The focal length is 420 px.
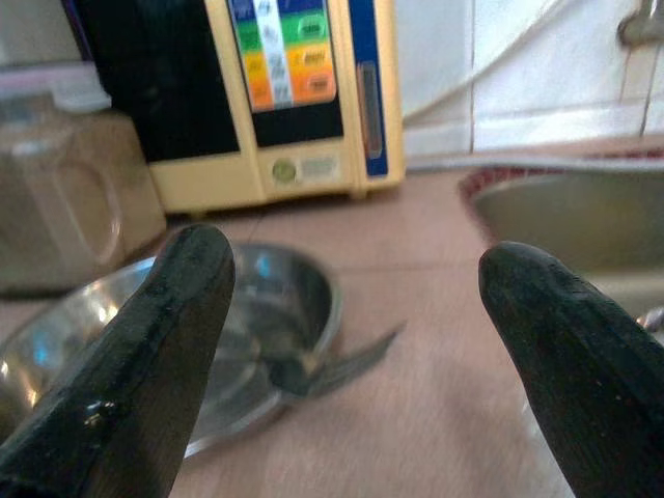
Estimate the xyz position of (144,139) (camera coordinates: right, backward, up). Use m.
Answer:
(-0.155, -0.338, 0.087)

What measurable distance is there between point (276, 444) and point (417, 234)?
19.2 cm

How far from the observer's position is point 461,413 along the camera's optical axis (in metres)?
0.17

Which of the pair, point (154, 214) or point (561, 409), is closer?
point (561, 409)

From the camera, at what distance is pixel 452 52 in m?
0.45

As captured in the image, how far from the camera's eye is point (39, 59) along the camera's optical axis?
0.898 ft

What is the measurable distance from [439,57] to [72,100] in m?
0.36

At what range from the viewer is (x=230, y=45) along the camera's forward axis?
0.30m

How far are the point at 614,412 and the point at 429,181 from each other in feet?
1.21

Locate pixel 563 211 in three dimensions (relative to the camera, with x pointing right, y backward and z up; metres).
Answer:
(0.231, -0.421, 0.037)

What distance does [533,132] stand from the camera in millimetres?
480

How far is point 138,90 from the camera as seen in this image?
322 mm

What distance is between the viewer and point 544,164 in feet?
1.35

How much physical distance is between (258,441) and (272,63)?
25.8 cm

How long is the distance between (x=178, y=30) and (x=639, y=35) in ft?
1.45

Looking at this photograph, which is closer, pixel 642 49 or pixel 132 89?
pixel 132 89

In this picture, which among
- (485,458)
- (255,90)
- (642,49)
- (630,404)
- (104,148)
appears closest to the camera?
(630,404)

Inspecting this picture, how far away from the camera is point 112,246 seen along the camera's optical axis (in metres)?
0.28

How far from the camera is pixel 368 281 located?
26.3 centimetres

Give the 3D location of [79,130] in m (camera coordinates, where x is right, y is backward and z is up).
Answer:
(-0.162, -0.263, 0.074)

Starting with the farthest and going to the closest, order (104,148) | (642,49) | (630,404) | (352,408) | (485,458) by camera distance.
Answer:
1. (642,49)
2. (104,148)
3. (352,408)
4. (485,458)
5. (630,404)

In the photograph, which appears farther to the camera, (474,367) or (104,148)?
(104,148)
